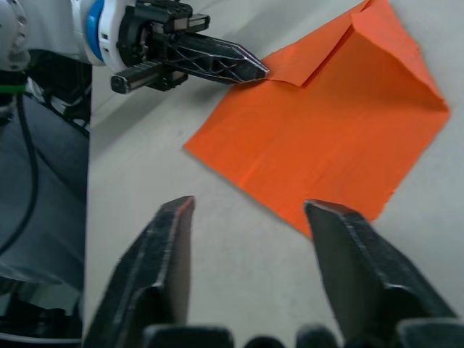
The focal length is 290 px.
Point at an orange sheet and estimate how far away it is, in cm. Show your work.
Pixel: (346, 112)
Endpoints: (262, 203), (405, 32)
Apparent size = √((405 − 262)² + (203 − 32)²) = 223 px
Actual size ≈ 12.7 cm
Distance from the camera = focal length × actual size ÷ apparent size = 290 × 12.7 ÷ 223 = 16.5 cm
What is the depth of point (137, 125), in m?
0.293
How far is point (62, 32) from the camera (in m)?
0.222
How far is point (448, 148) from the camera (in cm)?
12.5
